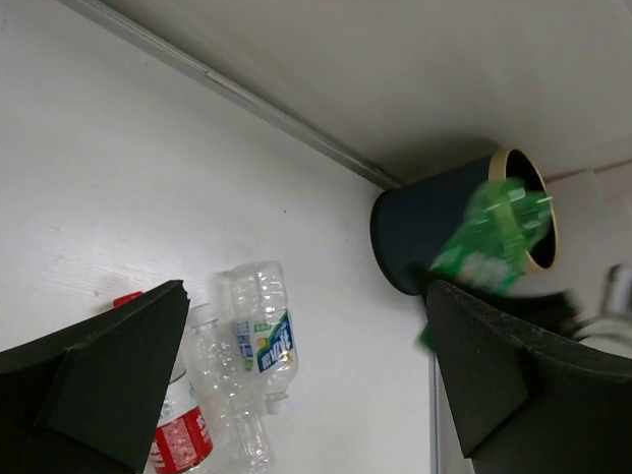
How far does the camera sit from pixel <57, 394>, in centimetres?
7.8 centimetres.
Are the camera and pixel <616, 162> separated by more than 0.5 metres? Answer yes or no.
Yes.
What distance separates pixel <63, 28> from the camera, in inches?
18.9 inches.
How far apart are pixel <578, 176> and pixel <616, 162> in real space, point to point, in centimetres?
6.7 centimetres.
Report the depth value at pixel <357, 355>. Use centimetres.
68.3 centimetres.
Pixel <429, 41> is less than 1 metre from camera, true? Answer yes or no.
Yes.
